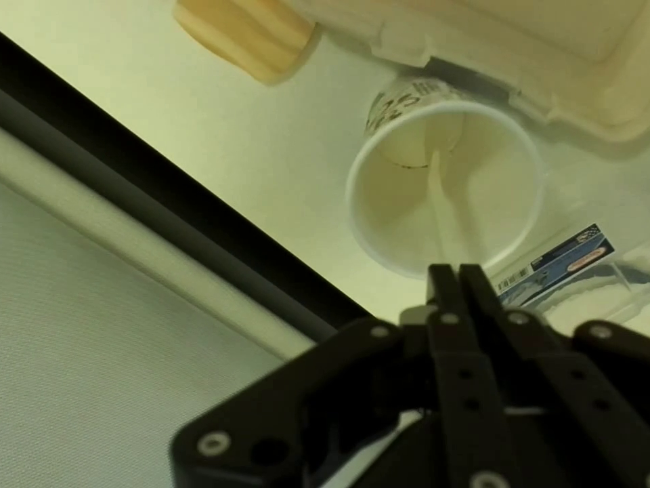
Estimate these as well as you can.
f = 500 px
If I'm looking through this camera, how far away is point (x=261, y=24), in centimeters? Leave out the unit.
28.1
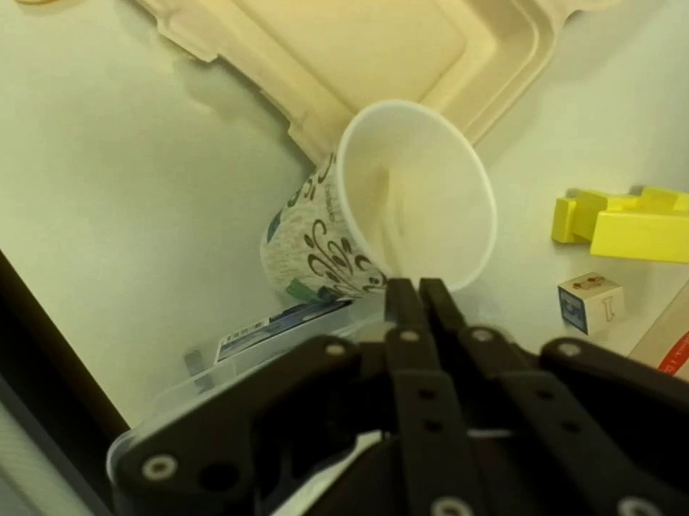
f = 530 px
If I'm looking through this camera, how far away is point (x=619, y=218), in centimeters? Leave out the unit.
33.0
